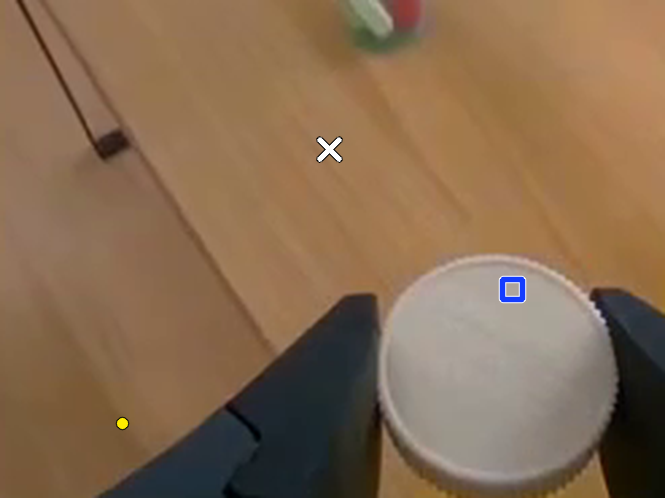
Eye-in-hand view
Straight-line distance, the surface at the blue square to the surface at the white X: 10.8 cm.
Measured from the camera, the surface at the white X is 19.9 cm away.
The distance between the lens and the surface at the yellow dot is 32.8 cm.
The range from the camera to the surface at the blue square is 9.7 cm.
